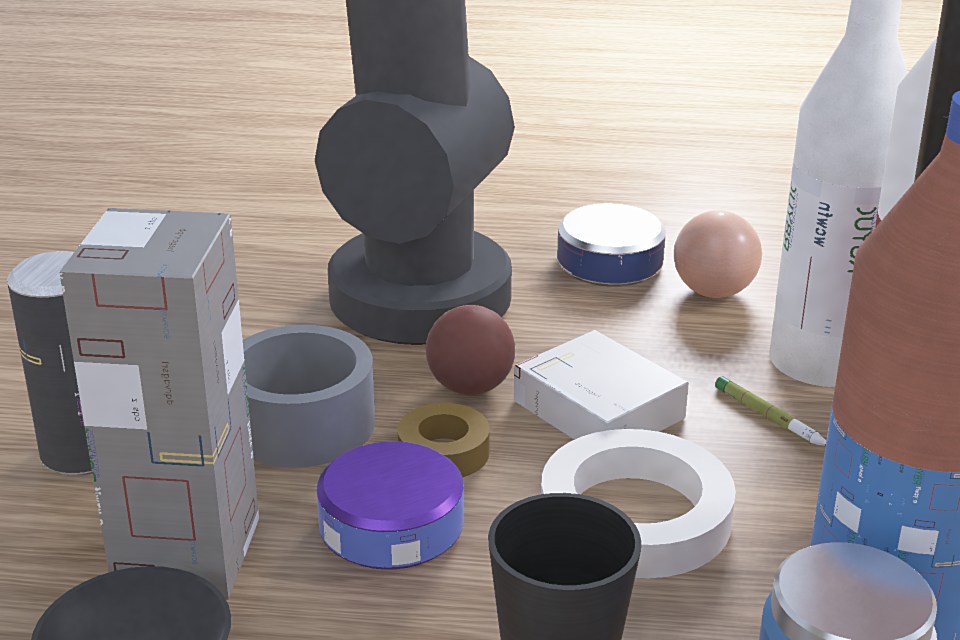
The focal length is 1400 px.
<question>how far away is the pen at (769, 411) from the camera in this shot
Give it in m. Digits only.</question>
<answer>0.923</answer>
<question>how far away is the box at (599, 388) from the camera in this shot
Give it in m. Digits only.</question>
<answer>0.907</answer>
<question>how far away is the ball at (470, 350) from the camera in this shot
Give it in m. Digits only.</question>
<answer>0.916</answer>
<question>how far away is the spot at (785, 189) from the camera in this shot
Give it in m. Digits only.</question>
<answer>1.248</answer>
